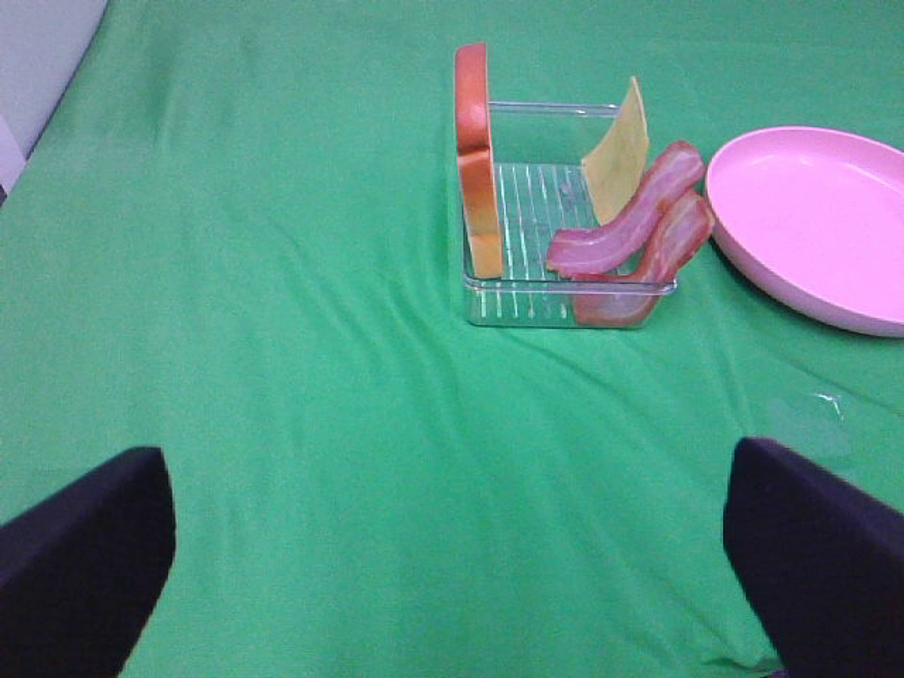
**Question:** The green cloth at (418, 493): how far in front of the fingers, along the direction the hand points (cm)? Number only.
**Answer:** 22.1

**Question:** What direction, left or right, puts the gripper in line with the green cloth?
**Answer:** left

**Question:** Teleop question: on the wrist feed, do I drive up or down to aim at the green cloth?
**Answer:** down

